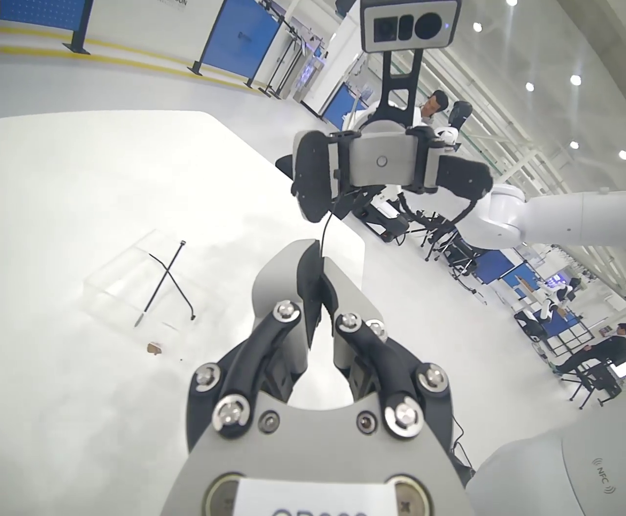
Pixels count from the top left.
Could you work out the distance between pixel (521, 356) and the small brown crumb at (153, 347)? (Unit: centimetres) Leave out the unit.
407.8
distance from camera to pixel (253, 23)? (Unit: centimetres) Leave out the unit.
285.4
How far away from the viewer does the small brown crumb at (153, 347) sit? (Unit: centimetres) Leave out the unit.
21.5
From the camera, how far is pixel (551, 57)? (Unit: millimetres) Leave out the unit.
3097
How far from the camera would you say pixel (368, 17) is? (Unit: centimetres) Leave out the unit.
14.8
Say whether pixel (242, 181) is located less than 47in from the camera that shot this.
yes
